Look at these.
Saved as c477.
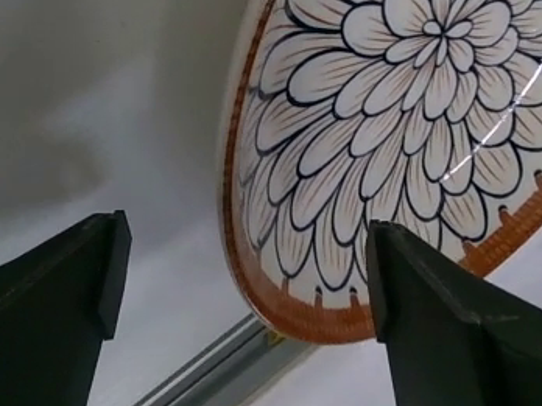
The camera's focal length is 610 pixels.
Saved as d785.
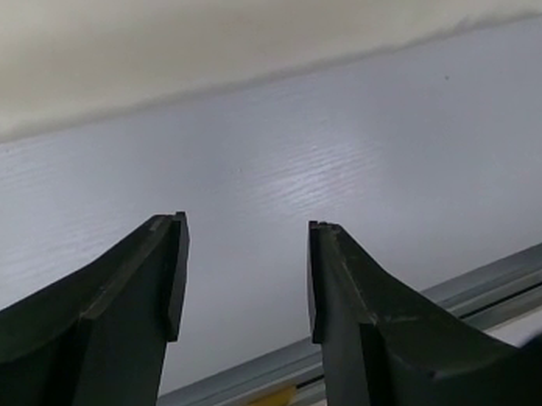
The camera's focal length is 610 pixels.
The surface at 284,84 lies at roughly 0.33 m from the camera.
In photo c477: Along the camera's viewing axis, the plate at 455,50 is 0.21 m out.
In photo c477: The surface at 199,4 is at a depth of 0.14 m.
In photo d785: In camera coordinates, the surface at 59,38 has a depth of 0.28 m.
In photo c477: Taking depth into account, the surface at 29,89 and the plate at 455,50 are 0.14 m apart.
